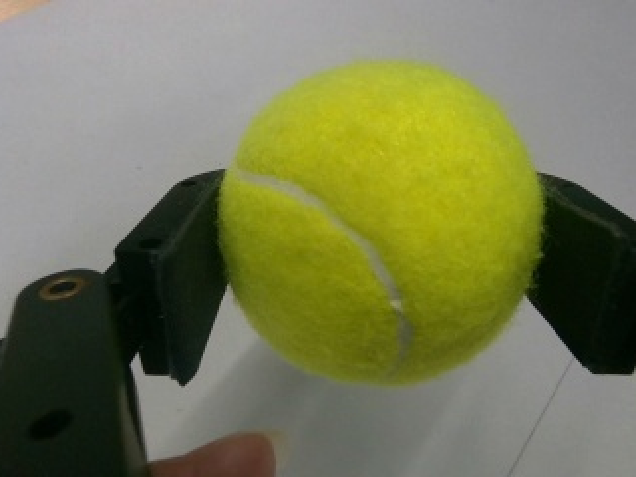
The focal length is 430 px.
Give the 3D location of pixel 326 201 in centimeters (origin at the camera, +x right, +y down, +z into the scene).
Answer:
(0.2, -0.7, 7.7)

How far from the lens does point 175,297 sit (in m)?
0.08

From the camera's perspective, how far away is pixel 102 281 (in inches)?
3.05

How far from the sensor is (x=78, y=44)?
0.717 feet

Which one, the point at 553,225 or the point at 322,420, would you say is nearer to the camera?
the point at 553,225

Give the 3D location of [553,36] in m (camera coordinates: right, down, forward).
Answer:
(0.150, -0.129, 0.265)

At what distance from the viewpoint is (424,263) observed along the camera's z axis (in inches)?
2.94

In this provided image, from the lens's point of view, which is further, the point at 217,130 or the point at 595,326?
the point at 217,130

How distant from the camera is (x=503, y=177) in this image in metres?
0.08

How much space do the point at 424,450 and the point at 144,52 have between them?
22.0 cm

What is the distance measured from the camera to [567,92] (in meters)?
0.24

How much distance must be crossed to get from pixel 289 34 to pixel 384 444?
0.21 m

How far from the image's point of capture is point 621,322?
0.08 m

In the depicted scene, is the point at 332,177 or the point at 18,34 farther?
the point at 18,34

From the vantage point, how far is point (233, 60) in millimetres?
224

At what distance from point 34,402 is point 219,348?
106mm

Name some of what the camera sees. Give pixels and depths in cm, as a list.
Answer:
- yellow tennis ball (380, 225): 7.4 cm
- white table (72, 110): 20.0 cm
